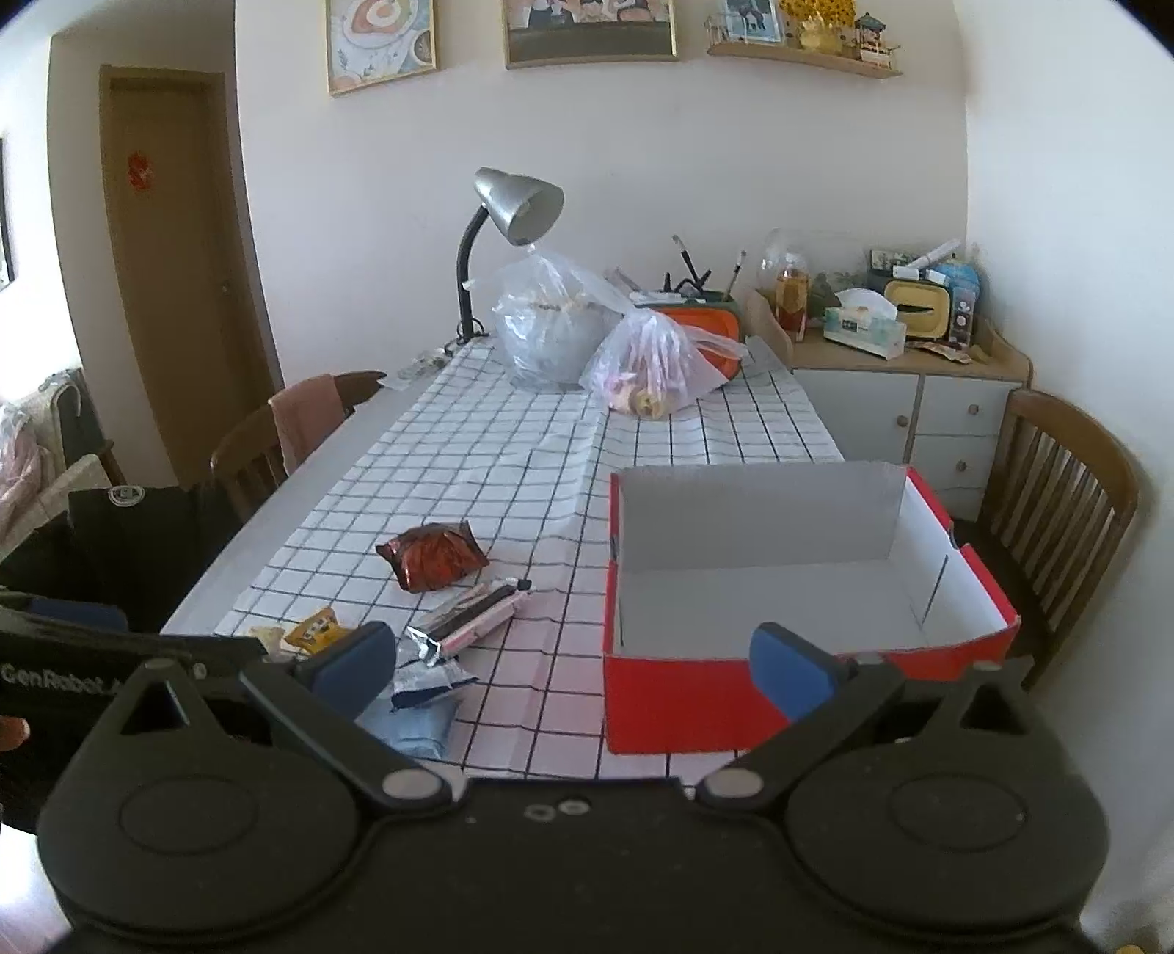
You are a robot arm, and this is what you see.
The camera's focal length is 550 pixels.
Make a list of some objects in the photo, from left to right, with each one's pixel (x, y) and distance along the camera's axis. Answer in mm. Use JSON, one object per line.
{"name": "wooden chair", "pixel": [249, 464], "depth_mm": 893}
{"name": "red snack bag", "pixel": [428, 557], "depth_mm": 490}
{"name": "silver snack package", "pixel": [439, 636], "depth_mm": 412}
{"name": "silver desk lamp", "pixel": [522, 208], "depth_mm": 858}
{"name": "clear plastic bag", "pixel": [552, 314], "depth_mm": 872}
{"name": "clear plastic bag", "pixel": [651, 365], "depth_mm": 772}
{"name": "plastic bottle", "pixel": [793, 280], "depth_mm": 962}
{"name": "red cardboard box", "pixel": [852, 558], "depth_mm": 485}
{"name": "tissue box", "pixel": [855, 328], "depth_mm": 960}
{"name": "white drawer cabinet", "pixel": [869, 416], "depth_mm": 960}

